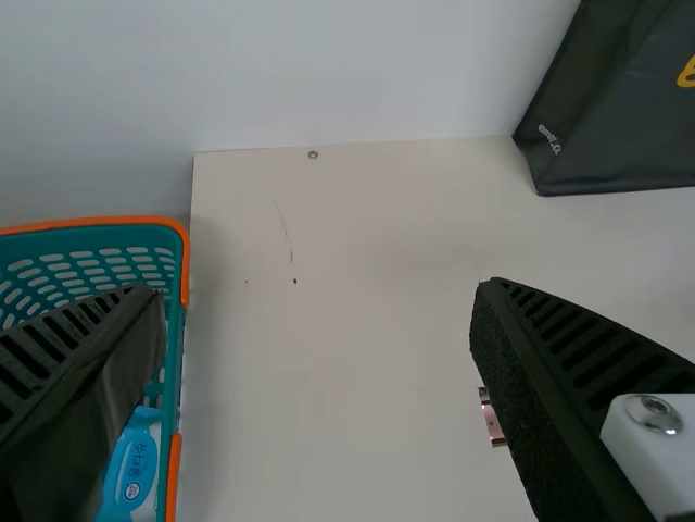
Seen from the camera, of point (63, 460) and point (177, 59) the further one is point (177, 59).
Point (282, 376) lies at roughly 0.45 meters from the camera.
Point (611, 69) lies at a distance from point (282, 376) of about 0.49 meters.
